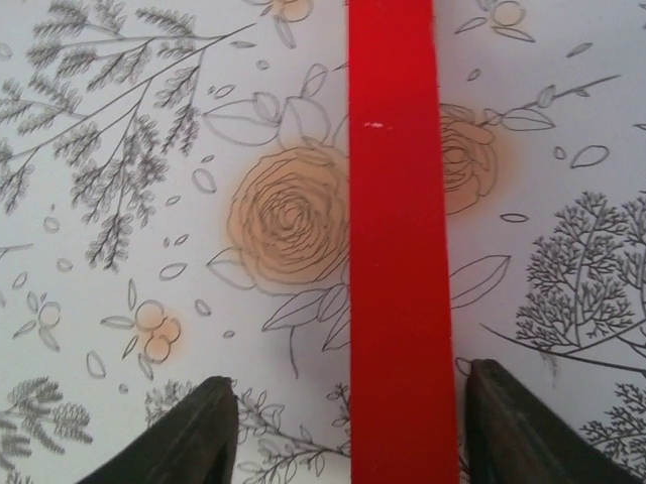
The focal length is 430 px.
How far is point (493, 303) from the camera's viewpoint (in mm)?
99

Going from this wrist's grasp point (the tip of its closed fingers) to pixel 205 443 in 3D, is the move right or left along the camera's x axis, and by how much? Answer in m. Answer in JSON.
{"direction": "left", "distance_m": 0.022}

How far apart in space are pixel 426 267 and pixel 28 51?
163mm

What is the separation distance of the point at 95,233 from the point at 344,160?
81mm

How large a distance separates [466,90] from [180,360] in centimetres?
10.4

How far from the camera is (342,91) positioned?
0.120 m

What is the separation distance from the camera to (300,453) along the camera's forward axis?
0.105m

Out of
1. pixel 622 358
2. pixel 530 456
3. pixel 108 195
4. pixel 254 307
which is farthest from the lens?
pixel 108 195

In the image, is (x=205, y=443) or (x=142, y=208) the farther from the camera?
(x=142, y=208)

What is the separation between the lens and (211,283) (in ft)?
0.393

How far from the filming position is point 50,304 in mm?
134

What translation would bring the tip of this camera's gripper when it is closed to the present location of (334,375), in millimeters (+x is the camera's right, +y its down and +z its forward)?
(1, -2, 11)

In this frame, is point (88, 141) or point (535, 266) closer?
point (535, 266)

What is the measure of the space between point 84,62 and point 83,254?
0.223 ft

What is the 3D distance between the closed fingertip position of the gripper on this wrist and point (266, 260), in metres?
0.041

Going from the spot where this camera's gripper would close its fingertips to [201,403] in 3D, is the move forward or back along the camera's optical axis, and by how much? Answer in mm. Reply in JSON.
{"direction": "back", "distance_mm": 20}

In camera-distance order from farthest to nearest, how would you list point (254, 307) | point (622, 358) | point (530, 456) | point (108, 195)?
point (108, 195), point (254, 307), point (622, 358), point (530, 456)

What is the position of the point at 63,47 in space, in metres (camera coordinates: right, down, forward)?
(-0.092, -0.069, 0.153)

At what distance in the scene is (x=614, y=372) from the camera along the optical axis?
3.55 inches

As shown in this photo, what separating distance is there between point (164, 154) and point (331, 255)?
0.205 ft

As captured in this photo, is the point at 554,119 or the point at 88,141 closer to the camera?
the point at 554,119

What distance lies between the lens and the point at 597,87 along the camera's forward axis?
0.333 feet

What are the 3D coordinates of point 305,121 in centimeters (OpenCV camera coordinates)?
(-0.5, -3.4, 12.1)

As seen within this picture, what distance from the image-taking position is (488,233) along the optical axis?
102 millimetres

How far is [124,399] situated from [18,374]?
0.040 m

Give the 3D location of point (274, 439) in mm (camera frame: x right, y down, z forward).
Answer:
(-12, 49, 107)

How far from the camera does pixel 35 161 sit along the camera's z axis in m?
0.146
